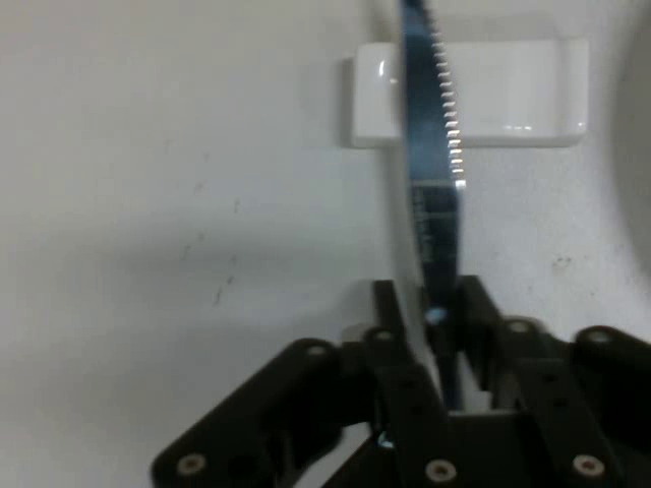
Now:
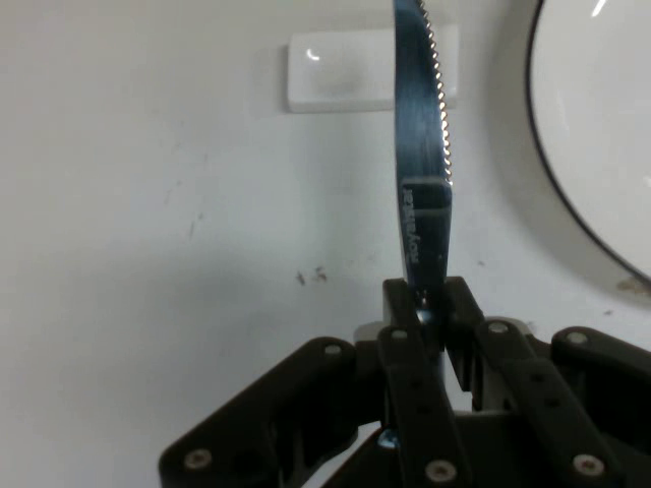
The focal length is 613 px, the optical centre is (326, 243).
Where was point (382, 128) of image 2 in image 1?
[473, 169]
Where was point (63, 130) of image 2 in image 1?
[44, 158]
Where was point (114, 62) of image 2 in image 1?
[114, 70]
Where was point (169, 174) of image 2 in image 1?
[186, 219]
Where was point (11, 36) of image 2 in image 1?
out of view
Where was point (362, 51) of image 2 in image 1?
[455, 68]
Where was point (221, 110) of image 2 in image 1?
[256, 138]
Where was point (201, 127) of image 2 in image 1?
[230, 160]
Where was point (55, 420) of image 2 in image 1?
out of view
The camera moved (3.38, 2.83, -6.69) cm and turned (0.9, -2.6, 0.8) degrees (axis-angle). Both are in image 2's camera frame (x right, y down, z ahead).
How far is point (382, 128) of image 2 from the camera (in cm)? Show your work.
Match in image 1: (473, 169)
Lens distortion: small
With the camera's turn undone = (473, 169) rotated by (-0.9, 2.6, -0.8) degrees = (501, 176)
Shift in x = 501 − 382 = 119 px
Pixels from centre = 501 − 326 = 175 px
Depth = (focal length × move right − pixels from centre × move ahead) ÷ shift = (613 × 3.38 − 175 × (-6.69)) ÷ 119 = (2071.94 − (-1170.75)) ÷ 119 = 3242.69 ÷ 119 = 27.2 cm
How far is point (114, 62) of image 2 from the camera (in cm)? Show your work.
Match in image 1: (114, 70)
Lens distortion: small
With the camera's turn undone = (114, 70) rotated by (-0.9, 2.6, -0.8) degrees = (143, 85)
Shift in x = 143 − 114 = 29 px
Pixels from centre = 143 − 326 = -183 px
Depth = (focal length × move right − pixels from centre × move ahead) ÷ shift = (613 × 3.38 − (-183) × (-6.69)) ÷ 29 = (2071.94 − 1224.27) ÷ 29 = 847.67 ÷ 29 = 29.2 cm
